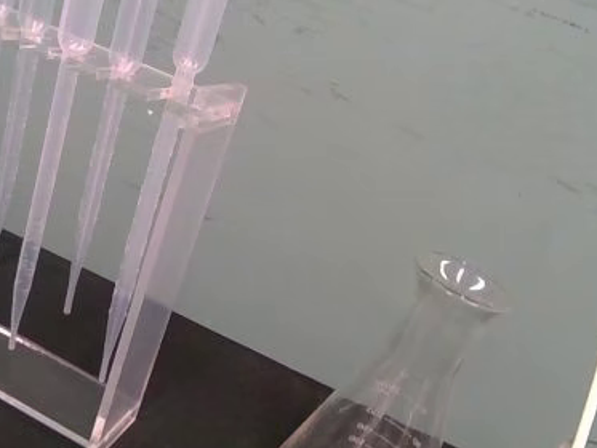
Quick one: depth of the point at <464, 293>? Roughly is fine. About 26 centimetres
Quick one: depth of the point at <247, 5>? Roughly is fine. About 64 centimetres
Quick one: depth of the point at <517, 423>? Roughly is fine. About 68 centimetres
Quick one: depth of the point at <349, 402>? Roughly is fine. About 28 centimetres
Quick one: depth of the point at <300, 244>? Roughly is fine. About 69 centimetres
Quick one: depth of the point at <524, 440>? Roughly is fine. About 68 centimetres
